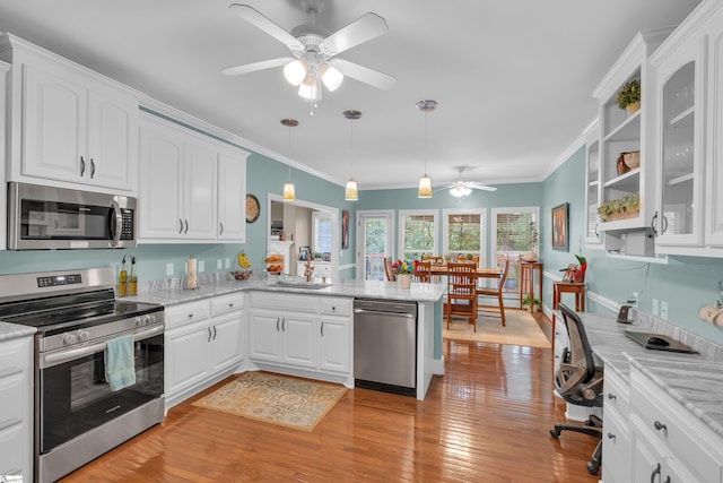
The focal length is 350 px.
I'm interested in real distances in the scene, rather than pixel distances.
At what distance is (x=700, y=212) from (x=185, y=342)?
341cm

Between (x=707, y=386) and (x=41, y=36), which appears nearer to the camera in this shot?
(x=707, y=386)

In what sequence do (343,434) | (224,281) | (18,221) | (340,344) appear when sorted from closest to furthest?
(18,221) → (343,434) → (340,344) → (224,281)

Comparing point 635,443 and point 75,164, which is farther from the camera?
point 75,164

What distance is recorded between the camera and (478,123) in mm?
3795

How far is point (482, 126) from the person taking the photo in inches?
152

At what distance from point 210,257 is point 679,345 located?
4020 mm

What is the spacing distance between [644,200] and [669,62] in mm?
710

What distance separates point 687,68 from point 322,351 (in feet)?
10.6

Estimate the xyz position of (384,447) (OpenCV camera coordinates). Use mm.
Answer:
(161, 1429, 2434)

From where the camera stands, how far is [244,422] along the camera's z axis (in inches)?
107

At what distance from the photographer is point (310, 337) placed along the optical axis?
3.45m

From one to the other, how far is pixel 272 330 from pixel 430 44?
9.53ft

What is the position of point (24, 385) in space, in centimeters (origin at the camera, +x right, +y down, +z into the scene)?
(-180, 77, 187)

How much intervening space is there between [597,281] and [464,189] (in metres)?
2.91

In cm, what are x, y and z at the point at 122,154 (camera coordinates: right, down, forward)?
(-180, -65, 263)

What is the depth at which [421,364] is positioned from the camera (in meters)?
3.10

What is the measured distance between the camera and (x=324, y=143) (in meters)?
4.61

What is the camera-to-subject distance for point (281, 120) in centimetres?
371

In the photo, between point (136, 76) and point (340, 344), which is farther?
point (340, 344)

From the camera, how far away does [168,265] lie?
11.3 ft

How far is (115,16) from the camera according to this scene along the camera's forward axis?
199cm

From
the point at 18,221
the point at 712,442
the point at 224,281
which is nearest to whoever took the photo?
the point at 712,442
